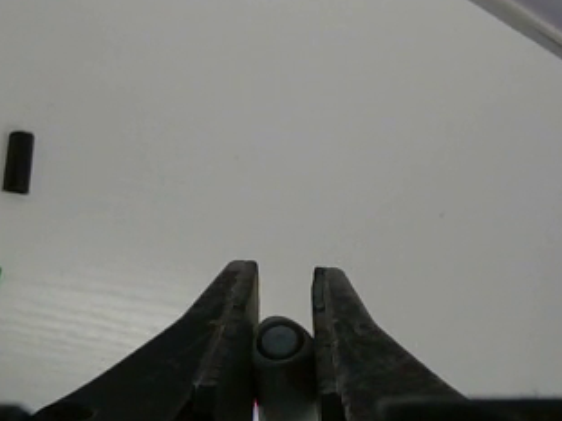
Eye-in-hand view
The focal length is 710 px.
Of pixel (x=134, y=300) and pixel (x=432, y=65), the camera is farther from pixel (x=432, y=65).
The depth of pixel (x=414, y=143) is 52.8 cm.
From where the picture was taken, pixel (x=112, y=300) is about 37.8 cm away.
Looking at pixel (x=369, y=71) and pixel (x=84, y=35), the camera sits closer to pixel (x=84, y=35).
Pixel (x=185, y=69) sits 42.2 cm from the camera.
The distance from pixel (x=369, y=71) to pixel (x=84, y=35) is 21.2 cm.
